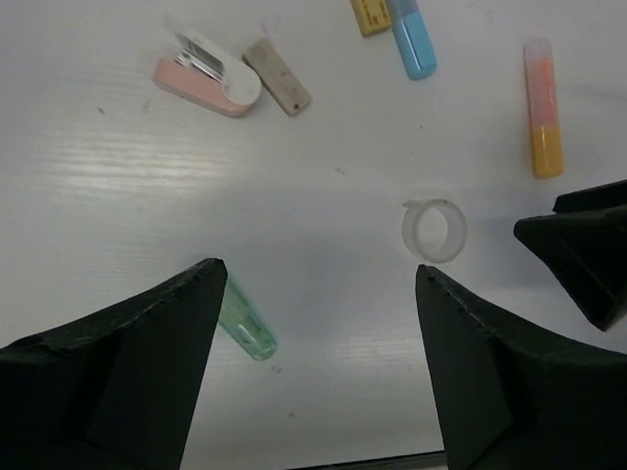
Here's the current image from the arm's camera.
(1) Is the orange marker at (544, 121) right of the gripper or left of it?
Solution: right
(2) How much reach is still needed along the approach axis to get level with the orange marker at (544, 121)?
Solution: 0.210 m
